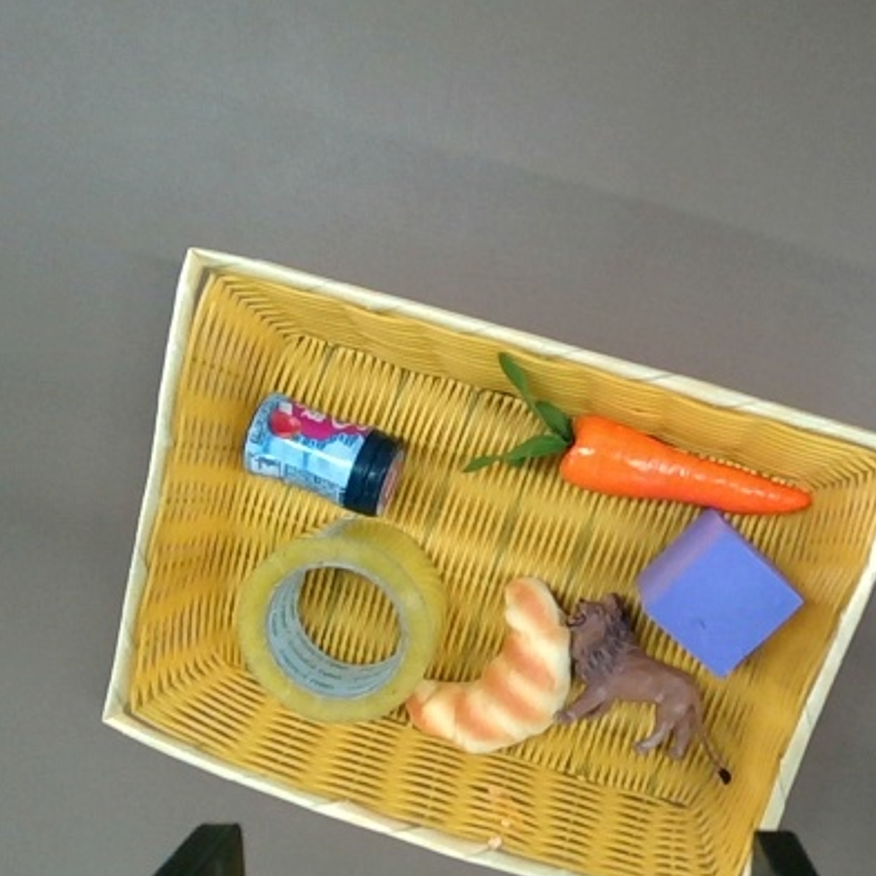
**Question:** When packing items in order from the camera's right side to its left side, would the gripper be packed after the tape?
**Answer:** no

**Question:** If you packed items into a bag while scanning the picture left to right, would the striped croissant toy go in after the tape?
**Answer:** yes

